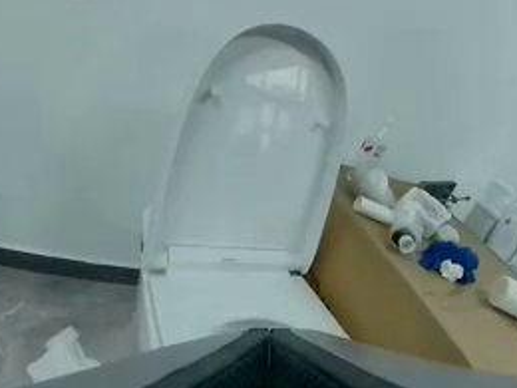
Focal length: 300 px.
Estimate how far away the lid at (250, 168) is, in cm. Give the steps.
Physical span ≈ 51.0 cm
Edge pixels: (225, 263), (288, 26)
Span in pixels = √((288 - 225)² + (263 - 26)²) = 245 px
Distance = focal length × physical span / span in pixels = 300 × 51.0 / 245 = 62.4 cm
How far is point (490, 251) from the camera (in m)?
0.807
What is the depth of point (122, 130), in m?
0.756
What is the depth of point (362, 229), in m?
0.648
